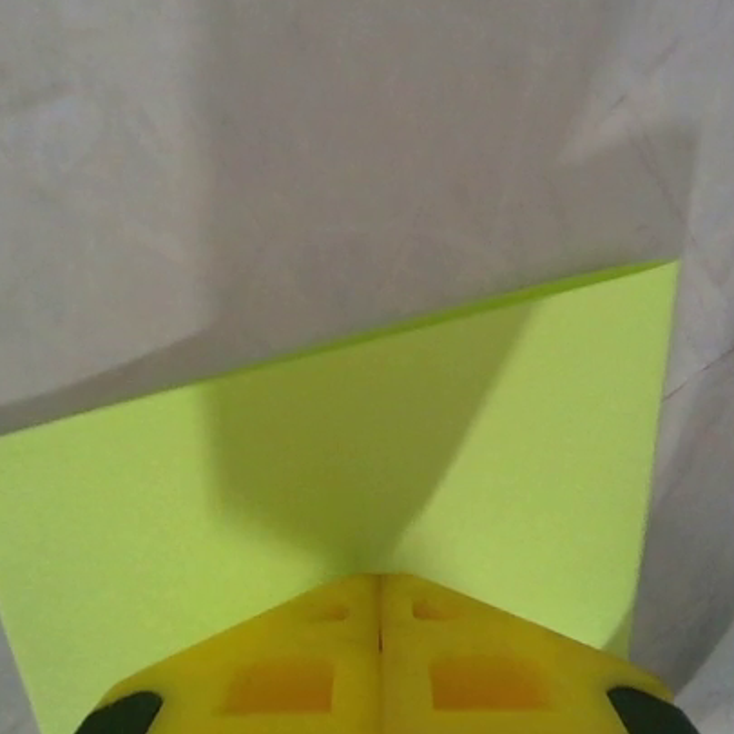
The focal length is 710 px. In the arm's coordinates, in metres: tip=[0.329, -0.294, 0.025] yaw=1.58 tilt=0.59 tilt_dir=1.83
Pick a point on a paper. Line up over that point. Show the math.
Paper: pixel (466, 450)
Spot straight below the gripper: (359, 593)
Error right in the image ≈ 0.017 m
Error up in the image ≈ 0.018 m
Image right, in the arm's axes = (cos(yaw), sin(yaw)) = (cos(1.58), sin(1.58)) = (-0.009, 1.000)
Image up, in the arm's axes = (-sin(yaw), cos(yaw)) = (-1.000, -0.009)
Move = error right × image right + error up × image up = 0.017 × (-0.009, 1.000) + 0.018 × (-1.000, -0.009) = (-0.018, 0.017) m
Target = tip + move = (0.329, -0.294) + (-0.018, 0.017) = (0.311, -0.277) m
Length of the move = √((-0.018)² + 0.017²) = 0.025 m
Lined up already (within 0.02 m)? 0.025 ≥ 0.02, so no
